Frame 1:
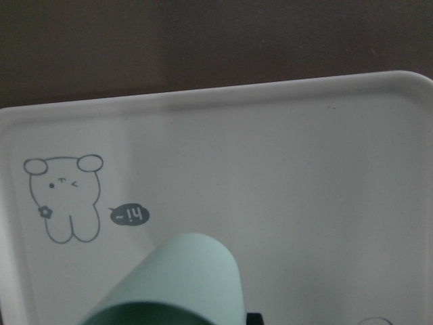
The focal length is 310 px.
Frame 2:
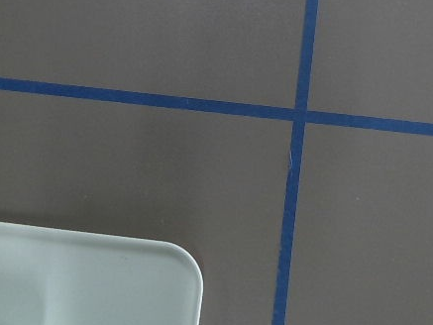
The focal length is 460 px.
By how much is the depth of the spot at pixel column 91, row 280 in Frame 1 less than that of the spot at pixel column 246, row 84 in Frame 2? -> 149mm.
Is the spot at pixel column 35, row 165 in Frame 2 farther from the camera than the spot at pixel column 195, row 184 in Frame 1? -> Yes.
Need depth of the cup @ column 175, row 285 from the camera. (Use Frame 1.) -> About 124mm.
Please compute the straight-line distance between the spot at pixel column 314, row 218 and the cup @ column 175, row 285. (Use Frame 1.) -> About 116mm.
